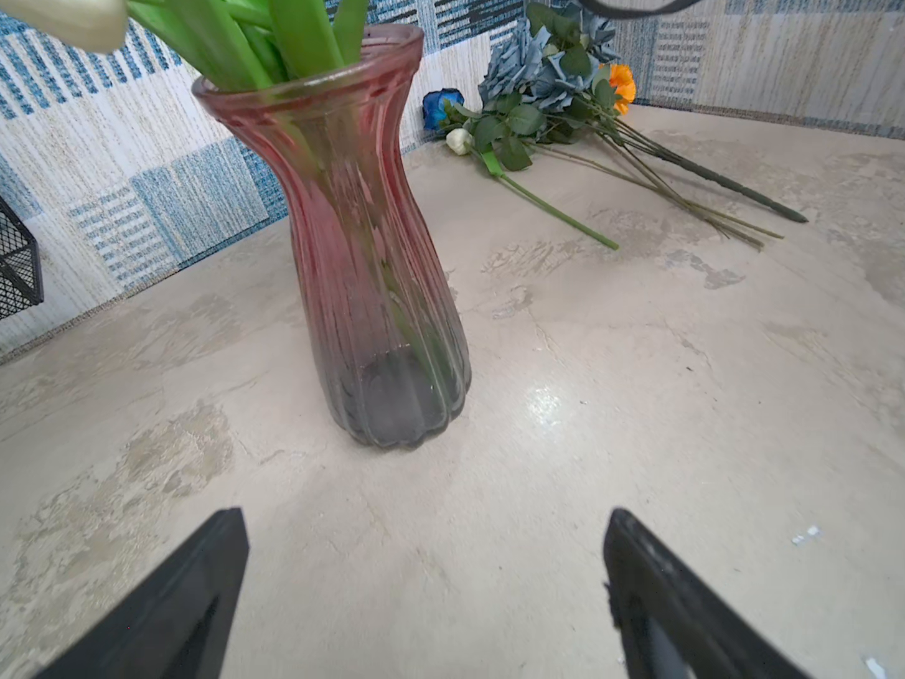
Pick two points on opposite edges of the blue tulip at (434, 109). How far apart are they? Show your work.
Real span ≈ 6.8 cm
Opposite edges: (424, 121), (454, 88)
Span in pixels = √((454 − 424)² + (121 − 88)²) = 45 px
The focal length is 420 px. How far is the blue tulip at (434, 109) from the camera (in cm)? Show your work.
Depth = focal length × real span / span in pixels = 420 × 6.8 / 45 = 63.5 cm
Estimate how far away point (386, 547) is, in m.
0.24
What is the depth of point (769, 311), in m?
0.31
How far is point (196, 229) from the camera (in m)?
0.55
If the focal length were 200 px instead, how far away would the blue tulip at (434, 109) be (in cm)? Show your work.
Depth = focal length × real span / span in pixels = 200 × 6.8 / 45 = 30.2 cm
